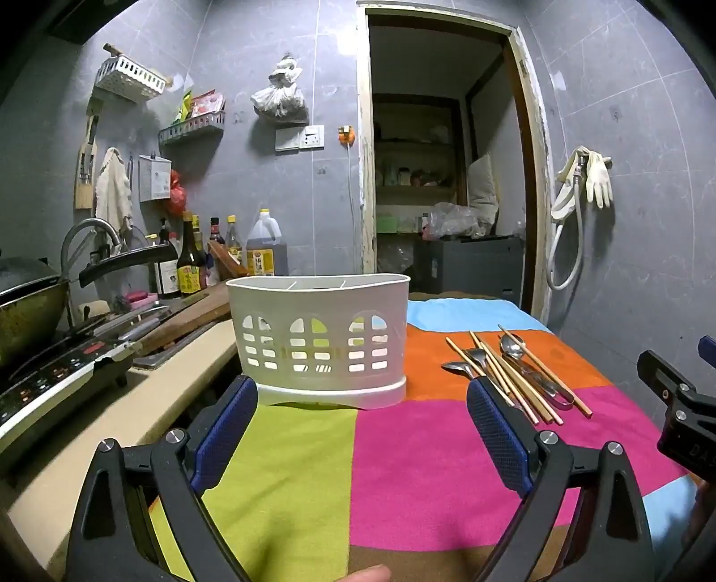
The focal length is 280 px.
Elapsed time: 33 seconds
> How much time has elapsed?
The elapsed time is 33 seconds.
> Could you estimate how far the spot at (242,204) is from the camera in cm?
85.8 centimetres
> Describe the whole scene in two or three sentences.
Black gripper fingers with blue pads reach over a table covered with a brightly colored cloth, where a pale slotted holder stands near a pile of chopsticks and spoons. On the left is a counter with a stove, a faucet and several bottles. The walls have grey tiles, and an open doorway at the back leads to a room with shelves.
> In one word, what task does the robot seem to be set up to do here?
Tidying
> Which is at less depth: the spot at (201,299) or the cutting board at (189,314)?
The cutting board at (189,314)
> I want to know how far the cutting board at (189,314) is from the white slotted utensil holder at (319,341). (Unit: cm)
40.5 centimetres
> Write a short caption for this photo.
Robot grippers at a colorful kitchen table
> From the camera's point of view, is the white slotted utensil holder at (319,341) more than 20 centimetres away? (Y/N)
Y
